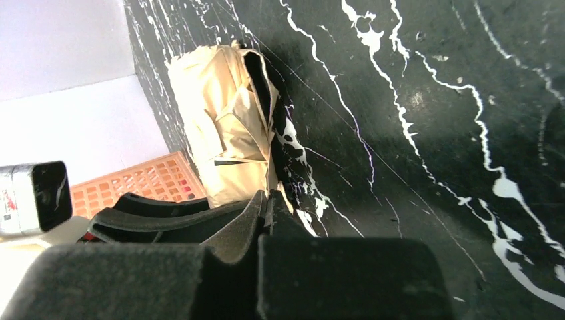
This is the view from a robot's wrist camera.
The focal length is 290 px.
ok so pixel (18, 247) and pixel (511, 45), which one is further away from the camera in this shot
pixel (18, 247)
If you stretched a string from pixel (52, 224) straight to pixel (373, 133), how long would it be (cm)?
20.1
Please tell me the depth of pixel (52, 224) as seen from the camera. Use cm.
18.1
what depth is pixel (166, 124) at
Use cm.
63.6
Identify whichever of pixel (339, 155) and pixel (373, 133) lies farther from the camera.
pixel (339, 155)
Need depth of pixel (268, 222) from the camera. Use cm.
10.0
